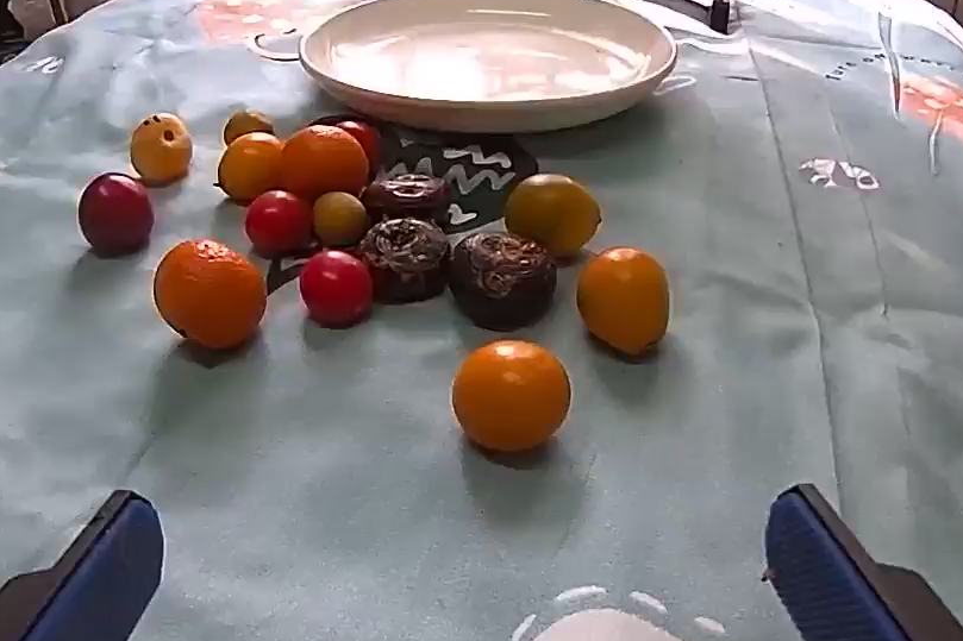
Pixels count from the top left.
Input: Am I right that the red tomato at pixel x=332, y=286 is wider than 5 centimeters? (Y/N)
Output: N.
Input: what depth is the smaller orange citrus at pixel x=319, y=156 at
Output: About 34.6 centimeters.
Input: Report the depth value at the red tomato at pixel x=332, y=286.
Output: 28.9 centimeters, roughly.
